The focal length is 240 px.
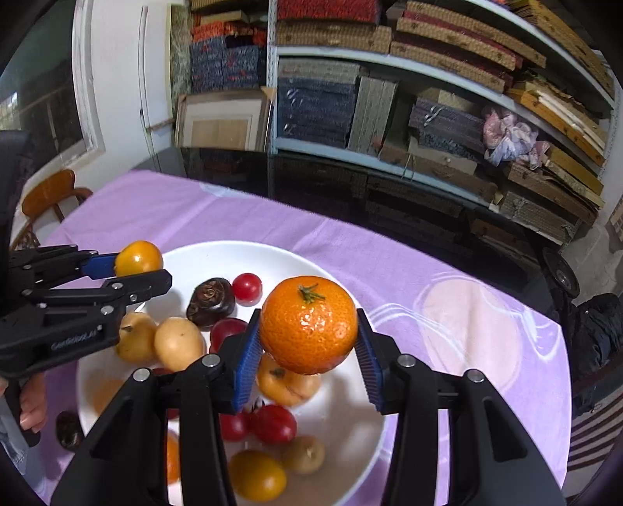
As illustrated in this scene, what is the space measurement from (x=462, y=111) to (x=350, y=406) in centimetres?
123.7

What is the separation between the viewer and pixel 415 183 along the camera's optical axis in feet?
3.583

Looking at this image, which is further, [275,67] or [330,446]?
[275,67]

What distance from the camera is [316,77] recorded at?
912mm

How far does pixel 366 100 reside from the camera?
92.7cm

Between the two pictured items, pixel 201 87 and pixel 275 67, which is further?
pixel 201 87

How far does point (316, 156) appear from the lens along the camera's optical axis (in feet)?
4.024

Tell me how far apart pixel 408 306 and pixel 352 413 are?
13.3 cm

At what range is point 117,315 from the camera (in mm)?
89

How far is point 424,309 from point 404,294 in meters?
0.028

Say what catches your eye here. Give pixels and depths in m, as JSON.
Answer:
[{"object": "dimpled orange tangerine", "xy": [308, 324], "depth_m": 0.092}]

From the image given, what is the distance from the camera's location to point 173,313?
8.05 inches

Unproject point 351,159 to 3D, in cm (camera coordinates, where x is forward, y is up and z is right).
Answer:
(113.9, 49.6, 22.3)

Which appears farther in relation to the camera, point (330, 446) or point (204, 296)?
point (204, 296)

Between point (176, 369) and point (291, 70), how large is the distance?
1.270m

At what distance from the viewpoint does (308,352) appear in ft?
0.295

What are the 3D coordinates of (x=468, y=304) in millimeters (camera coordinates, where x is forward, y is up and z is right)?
(239, -59, 195)

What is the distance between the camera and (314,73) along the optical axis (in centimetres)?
90.4
